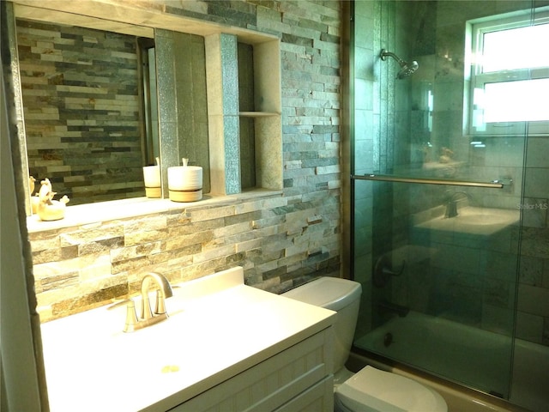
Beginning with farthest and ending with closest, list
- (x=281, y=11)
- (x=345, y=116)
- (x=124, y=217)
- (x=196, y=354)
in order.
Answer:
(x=345, y=116) > (x=281, y=11) > (x=124, y=217) > (x=196, y=354)

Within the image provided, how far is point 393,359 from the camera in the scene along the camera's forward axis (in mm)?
2580

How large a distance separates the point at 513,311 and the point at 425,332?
1.56ft

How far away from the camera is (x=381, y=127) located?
105 inches

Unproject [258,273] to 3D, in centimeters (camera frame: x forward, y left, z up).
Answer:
(211, 7, -31)

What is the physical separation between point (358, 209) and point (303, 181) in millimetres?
483

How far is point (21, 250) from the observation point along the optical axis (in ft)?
1.82

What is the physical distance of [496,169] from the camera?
7.77ft

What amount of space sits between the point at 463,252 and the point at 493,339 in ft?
1.52

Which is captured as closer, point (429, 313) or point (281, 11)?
point (281, 11)

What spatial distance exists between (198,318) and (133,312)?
223 mm

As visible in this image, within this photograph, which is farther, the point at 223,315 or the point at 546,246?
the point at 546,246

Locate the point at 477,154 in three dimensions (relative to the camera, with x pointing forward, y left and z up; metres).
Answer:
(2.45, -1.07, 0.27)

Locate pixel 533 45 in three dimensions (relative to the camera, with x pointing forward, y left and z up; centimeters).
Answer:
(219, -122, 75)

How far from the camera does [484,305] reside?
96.7 inches

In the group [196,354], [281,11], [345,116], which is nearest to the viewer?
[196,354]

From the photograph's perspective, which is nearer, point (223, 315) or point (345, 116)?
point (223, 315)

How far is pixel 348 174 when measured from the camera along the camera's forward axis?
8.38 ft

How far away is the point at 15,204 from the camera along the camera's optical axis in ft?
1.78

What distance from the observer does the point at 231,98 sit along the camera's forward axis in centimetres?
192

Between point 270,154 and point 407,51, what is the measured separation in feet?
3.56

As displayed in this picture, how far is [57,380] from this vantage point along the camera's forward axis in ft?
3.88

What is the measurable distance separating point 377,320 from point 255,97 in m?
1.46
